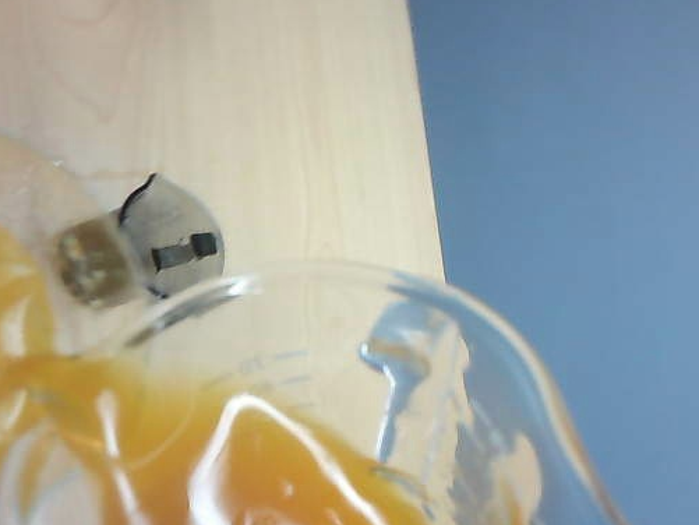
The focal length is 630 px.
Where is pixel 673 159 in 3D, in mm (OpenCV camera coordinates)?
(277, -88, 529)

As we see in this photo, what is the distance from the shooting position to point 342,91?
580 millimetres

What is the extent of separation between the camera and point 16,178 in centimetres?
32.2

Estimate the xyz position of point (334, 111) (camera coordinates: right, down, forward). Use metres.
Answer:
(-0.013, -0.132, 0.560)

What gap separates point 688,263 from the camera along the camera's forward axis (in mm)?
511

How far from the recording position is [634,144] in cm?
55.2

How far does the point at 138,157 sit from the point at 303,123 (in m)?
0.169

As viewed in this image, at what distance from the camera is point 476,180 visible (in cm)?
64.8

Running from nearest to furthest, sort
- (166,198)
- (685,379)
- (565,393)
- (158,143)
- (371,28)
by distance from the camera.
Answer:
(166,198) < (158,143) < (685,379) < (565,393) < (371,28)

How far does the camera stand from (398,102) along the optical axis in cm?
66.1

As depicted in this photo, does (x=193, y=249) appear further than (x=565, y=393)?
No

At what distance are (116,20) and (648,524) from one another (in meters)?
0.536

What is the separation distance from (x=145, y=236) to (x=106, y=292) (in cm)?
3.7

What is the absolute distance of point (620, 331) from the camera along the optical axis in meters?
0.537

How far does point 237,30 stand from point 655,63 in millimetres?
358

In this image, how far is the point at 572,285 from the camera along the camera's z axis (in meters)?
0.569

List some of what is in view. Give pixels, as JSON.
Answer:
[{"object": "cup", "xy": [402, 409]}]

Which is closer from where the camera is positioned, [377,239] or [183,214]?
[183,214]
